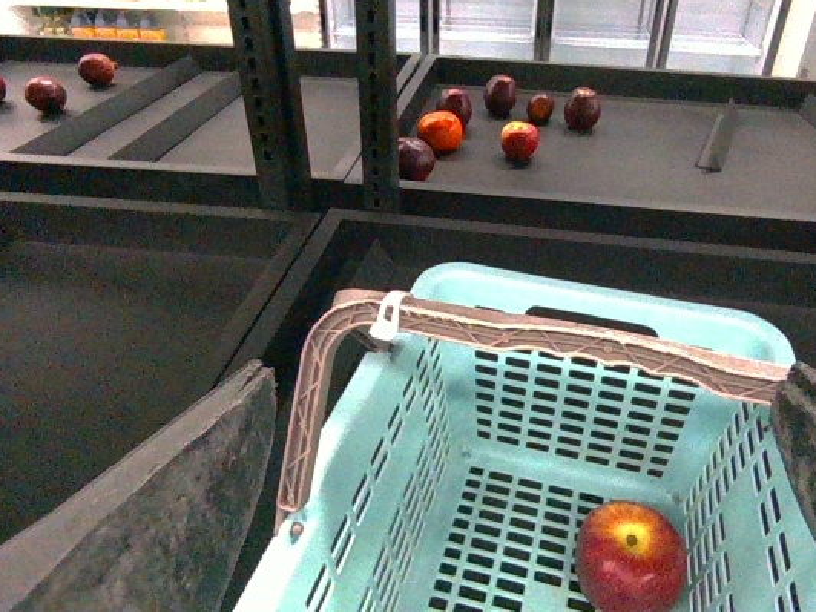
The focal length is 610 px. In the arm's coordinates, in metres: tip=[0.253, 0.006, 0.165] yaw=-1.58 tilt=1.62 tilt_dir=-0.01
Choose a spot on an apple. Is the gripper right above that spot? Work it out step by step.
Apple: at (631, 557)
Spot straight below the gripper: below the image
Offset right in the image ≈ 0.121 m
Offset up in the image ≈ 0.209 m
Image right, in the arm's axes = (cos(yaw), sin(yaw)) = (cos(-1.58), sin(-1.58)) = (-0.009, -1.000)
Image up, in the arm's axes = (-sin(yaw), cos(yaw)) = (1.000, -0.009)
Move = offset right × image right + offset up × image up = 0.121 × (-0.009, -1.000) + 0.209 × (1.000, -0.009) = (0.208, -0.123) m
Target = tip + move = (0.253, 0.006) + (0.208, -0.123) = (0.461, -0.117) m
Distance to move = √(0.208² + (-0.123)²) = 0.242 m
Lined up (within 0.02 m)? 0.242 ≥ 0.02, so no
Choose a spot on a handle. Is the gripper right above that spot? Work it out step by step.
Handle: at (379, 316)
Spot straight below the gripper: below the image
Offset right in the image ≈ -0.047 m
Offset up in the image ≈ 0.164 m
Image right, in the arm's axes = (cos(yaw), sin(yaw)) = (cos(-1.58), sin(-1.58)) = (-0.009, -1.000)
Image up, in the arm's axes = (-sin(yaw), cos(yaw)) = (1.000, -0.009)
Move = offset right × image right + offset up × image up = -0.047 × (-0.009, -1.000) + 0.164 × (1.000, -0.009) = (0.164, 0.046) m
Target = tip + move = (0.253, 0.006) + (0.164, 0.046) = (0.417, 0.052) m
Distance to move = √(0.164² + 0.046²) = 0.170 m
Lined up (within 0.02 m)? 0.170 ≥ 0.02, so no
